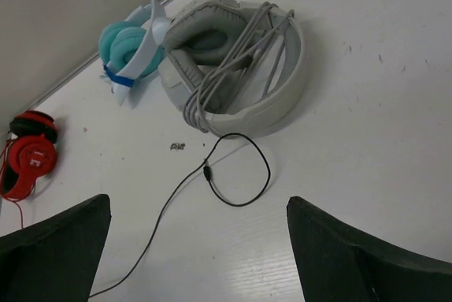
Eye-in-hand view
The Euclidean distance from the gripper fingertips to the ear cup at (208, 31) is 32 cm.
